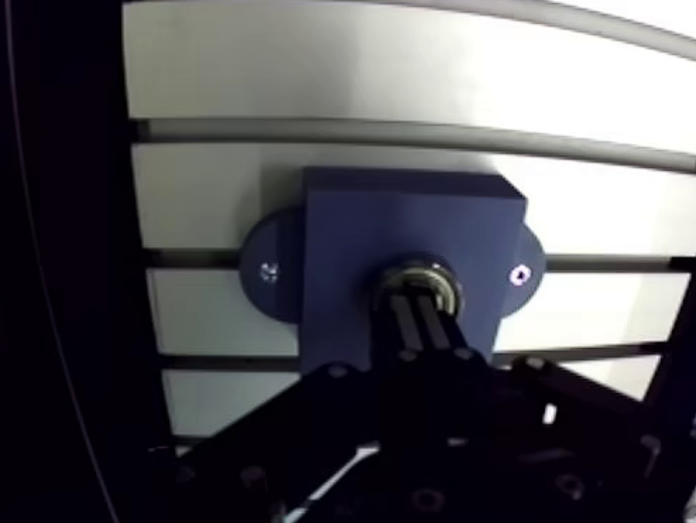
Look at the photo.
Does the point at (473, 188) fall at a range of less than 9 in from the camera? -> Yes.
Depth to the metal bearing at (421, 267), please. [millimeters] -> Around 177 mm.
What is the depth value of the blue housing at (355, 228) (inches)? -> Around 6.9 in.
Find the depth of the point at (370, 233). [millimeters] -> Around 176 mm.
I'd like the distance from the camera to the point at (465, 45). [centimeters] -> Around 17.4 cm.
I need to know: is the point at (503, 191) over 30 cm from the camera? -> No.
